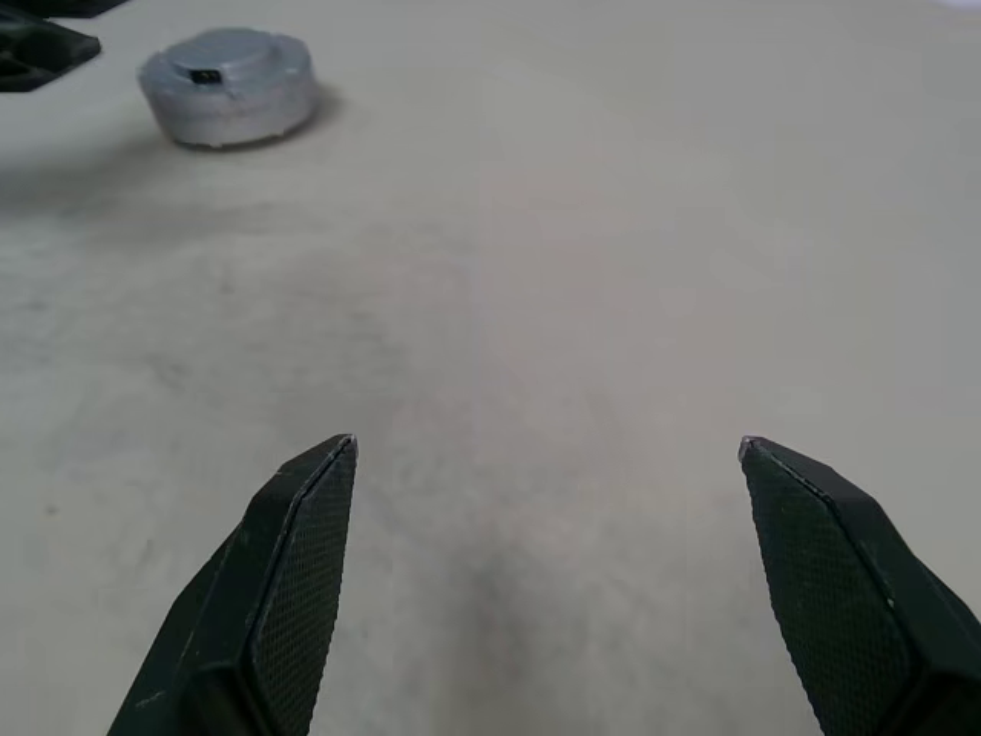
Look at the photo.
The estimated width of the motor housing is 84 millimetres.
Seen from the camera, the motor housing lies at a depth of 299 millimetres.
